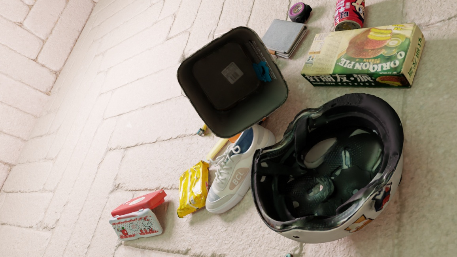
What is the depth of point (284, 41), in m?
0.982
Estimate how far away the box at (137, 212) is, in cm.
104.9
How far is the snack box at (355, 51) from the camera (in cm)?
77.1
